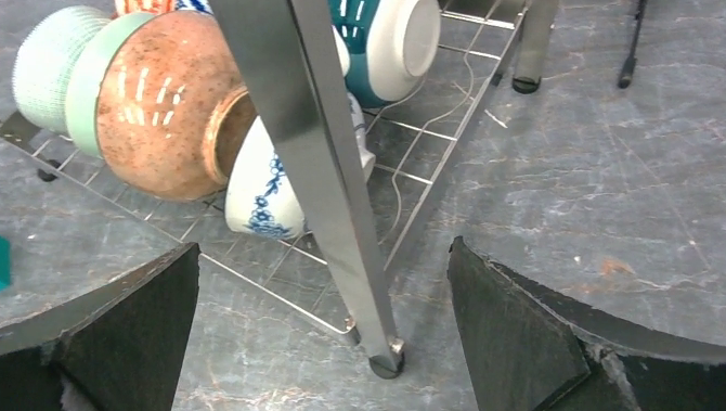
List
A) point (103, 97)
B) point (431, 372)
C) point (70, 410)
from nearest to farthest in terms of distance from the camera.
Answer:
point (70, 410), point (103, 97), point (431, 372)

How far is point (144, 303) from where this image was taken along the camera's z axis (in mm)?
100

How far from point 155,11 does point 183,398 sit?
30.6 cm

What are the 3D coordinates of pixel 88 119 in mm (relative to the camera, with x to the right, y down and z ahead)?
(-183, -57, 297)

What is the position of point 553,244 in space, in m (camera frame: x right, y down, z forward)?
(0.131, 0.027, 0.336)

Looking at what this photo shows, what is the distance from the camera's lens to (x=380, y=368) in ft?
0.995

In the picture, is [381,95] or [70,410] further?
[381,95]

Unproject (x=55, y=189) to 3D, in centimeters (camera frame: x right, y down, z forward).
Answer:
(-30.0, -1.6, 43.3)

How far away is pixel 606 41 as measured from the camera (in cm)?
42.0

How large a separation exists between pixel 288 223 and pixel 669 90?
1.072ft

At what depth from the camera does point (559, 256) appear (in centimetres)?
33.1

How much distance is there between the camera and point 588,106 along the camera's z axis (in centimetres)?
38.9

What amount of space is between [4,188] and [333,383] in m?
0.392

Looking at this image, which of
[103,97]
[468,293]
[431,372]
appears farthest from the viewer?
[431,372]

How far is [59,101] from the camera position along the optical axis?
1.098 feet

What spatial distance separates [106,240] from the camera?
394mm

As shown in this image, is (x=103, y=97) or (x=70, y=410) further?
(x=103, y=97)

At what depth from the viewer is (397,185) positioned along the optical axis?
0.378 metres

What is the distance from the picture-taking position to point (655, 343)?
7.5cm

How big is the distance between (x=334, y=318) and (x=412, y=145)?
0.155m

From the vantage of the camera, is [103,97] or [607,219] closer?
[103,97]

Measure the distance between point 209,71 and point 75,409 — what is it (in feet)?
0.731

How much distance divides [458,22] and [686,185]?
0.241 meters
